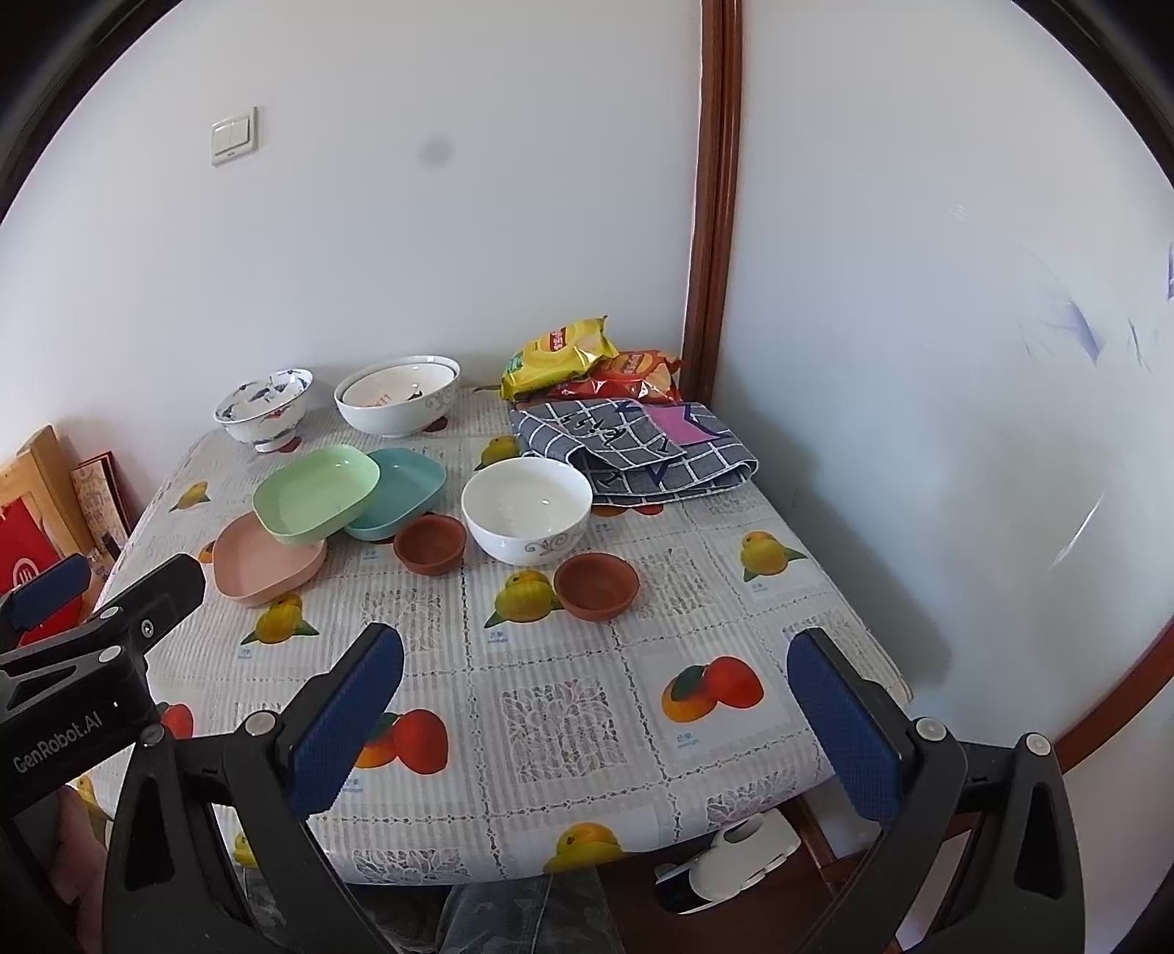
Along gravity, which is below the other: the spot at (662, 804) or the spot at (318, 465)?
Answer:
The spot at (662, 804).
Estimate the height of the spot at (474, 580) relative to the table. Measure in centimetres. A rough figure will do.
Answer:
About 0 centimetres.
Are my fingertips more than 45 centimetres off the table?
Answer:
No.
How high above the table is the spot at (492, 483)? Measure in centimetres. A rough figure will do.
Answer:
About 5 centimetres.
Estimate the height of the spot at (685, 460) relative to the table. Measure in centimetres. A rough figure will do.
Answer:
About 3 centimetres.
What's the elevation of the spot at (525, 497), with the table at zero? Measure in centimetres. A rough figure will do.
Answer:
About 3 centimetres.
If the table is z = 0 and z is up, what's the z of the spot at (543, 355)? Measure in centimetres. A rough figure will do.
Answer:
About 8 centimetres.
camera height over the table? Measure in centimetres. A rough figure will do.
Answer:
About 32 centimetres.
